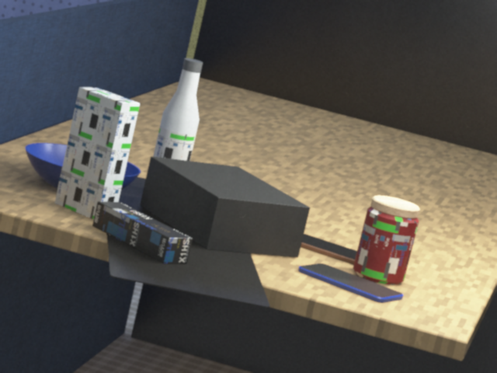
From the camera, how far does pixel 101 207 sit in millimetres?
2848

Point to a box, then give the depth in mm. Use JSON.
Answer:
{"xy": [142, 232], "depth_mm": 2776}

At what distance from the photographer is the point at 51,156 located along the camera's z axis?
3140mm

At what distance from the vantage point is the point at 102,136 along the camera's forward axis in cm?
289.1

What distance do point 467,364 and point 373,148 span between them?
26.74 inches

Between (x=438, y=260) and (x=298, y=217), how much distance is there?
13.71 inches

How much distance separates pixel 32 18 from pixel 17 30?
74 millimetres

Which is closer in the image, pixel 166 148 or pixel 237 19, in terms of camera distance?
pixel 166 148

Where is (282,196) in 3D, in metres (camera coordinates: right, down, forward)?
(0.052, 0.015, 2.987)

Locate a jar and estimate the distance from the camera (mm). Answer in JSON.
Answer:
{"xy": [387, 240], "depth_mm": 2916}

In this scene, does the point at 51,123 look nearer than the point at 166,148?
No

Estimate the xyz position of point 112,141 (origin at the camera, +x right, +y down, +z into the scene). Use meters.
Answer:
(-0.201, -0.067, 2.879)

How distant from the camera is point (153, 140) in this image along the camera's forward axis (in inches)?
144.39

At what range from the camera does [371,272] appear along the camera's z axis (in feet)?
9.61

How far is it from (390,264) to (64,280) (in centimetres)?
129.7

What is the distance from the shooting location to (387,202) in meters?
2.93

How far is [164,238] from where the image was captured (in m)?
2.74

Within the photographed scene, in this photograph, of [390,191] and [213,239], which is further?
[390,191]

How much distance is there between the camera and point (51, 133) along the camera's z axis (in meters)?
3.50
